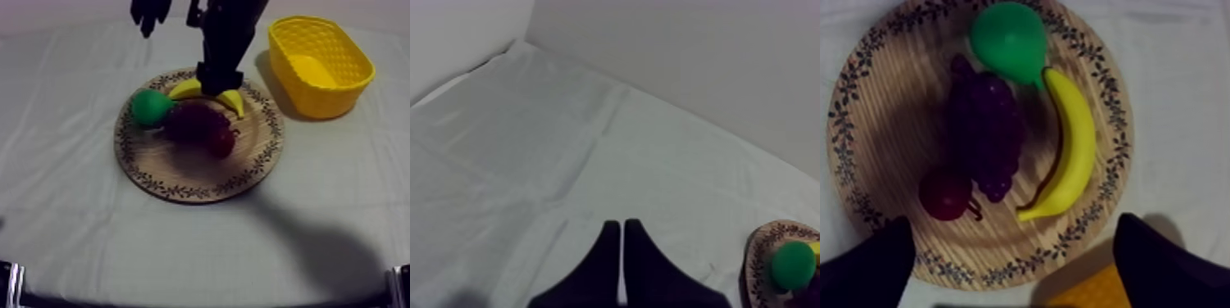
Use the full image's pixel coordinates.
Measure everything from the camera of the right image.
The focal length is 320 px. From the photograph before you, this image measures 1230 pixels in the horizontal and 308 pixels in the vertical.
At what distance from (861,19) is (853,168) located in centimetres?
13.9

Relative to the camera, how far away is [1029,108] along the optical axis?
0.306m

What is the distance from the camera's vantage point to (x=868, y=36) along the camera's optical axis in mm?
250

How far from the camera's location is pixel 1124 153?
0.330 metres

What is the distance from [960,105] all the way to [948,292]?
195mm

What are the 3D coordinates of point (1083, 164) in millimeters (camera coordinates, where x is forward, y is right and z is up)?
(291, 54, -10)

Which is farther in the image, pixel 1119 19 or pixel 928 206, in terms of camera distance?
pixel 1119 19

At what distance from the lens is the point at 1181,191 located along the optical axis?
37.7 cm

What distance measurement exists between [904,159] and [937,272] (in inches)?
4.50

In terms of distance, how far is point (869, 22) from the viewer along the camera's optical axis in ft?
0.828

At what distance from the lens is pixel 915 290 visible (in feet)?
0.966

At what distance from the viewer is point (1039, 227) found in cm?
31.9

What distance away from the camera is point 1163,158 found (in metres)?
0.361

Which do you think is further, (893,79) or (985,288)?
(985,288)

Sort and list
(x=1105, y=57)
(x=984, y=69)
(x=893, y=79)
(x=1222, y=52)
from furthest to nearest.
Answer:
(x=1222, y=52) → (x=1105, y=57) → (x=984, y=69) → (x=893, y=79)

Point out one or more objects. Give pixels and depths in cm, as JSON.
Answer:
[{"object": "wooden board", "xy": [849, 123], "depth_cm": 25.3}, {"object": "banana", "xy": [1075, 147], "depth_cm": 29.0}]

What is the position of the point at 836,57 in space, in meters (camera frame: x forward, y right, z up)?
(0.248, -0.174, 0.089)

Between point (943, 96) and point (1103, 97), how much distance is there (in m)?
0.160
